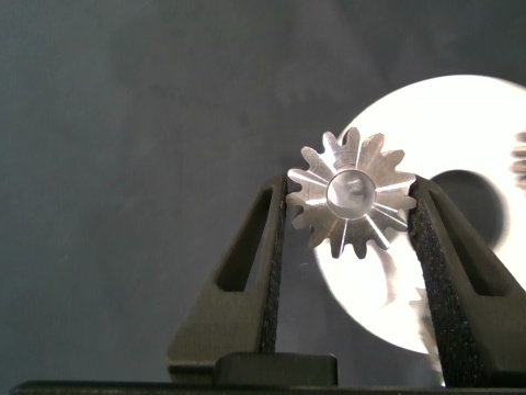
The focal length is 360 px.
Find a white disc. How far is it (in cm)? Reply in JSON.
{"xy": [453, 119], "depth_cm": 16.5}
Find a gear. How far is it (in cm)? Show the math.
Pixel: (353, 196)
Edge pixels: (349, 242), (354, 128)
Span in pixels = √((354 - 349)² + (242 - 128)²) = 114 px
Physical span ≈ 3.6 cm
Distance = focal length · physical span / span in pixels = 360 · 3.6 / 114 = 11.4 cm
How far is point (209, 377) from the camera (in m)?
0.065
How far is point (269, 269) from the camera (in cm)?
8.3
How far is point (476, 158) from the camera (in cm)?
16.7
